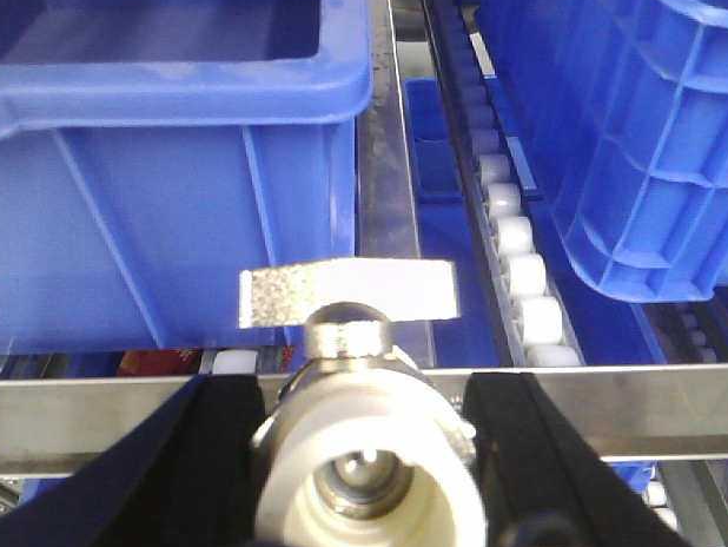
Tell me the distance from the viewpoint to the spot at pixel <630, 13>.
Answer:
10.4in
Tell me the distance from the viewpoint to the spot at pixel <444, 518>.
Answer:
3.5in
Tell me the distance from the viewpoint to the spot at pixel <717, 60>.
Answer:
8.9in
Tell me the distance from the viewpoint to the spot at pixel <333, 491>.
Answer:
3.9in
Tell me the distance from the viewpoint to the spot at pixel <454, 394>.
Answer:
11.5in
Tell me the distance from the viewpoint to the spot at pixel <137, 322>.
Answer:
11.6in
